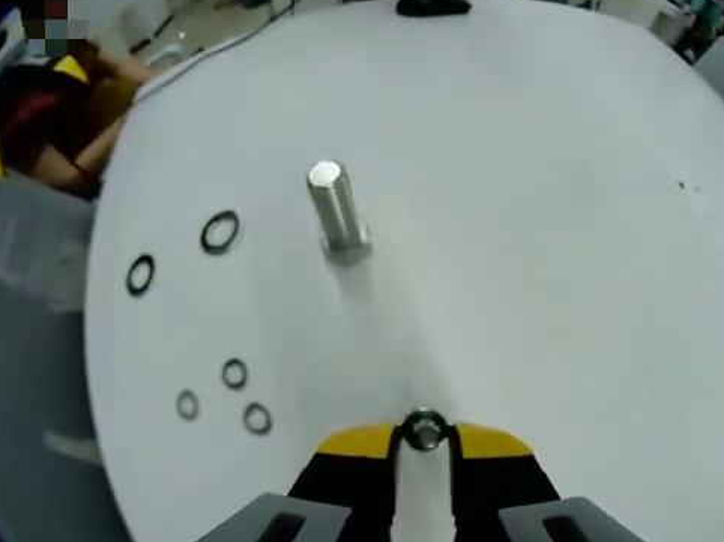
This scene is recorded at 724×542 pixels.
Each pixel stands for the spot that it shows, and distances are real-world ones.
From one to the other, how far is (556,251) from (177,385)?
0.861 feet

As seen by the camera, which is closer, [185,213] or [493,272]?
[493,272]

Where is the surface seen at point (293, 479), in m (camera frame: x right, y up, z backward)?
(-0.042, -0.112, -0.145)

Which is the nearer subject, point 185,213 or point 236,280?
point 236,280

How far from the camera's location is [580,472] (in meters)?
0.12

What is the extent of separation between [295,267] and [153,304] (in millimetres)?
116

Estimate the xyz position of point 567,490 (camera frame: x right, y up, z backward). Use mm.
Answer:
(111, -126, -121)

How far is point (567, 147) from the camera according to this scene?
8.54 inches

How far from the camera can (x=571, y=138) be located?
22.1cm

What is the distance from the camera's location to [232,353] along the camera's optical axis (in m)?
0.18

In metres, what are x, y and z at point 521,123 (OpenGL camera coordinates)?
(0.133, 0.131, -0.231)

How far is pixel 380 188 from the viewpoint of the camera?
0.21m

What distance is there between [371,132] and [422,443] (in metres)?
0.22

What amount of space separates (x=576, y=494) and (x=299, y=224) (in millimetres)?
243

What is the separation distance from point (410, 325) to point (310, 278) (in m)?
0.07

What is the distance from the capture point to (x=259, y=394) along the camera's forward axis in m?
0.17

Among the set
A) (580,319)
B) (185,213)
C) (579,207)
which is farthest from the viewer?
(185,213)

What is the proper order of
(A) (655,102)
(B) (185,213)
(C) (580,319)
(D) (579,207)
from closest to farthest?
(C) (580,319), (D) (579,207), (B) (185,213), (A) (655,102)

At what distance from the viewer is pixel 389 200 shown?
208mm

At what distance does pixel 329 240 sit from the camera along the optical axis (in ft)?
0.60

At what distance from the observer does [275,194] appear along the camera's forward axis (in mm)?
222

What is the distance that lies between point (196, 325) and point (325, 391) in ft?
0.32

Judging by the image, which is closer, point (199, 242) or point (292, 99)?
point (199, 242)
